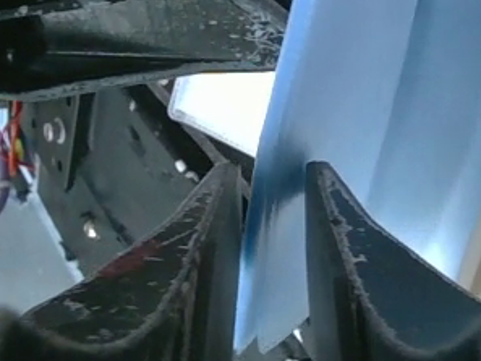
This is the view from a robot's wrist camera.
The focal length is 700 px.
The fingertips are 49 millimeters off the table.
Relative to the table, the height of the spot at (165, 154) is 0 millimeters.
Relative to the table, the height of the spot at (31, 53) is 79 millimeters.
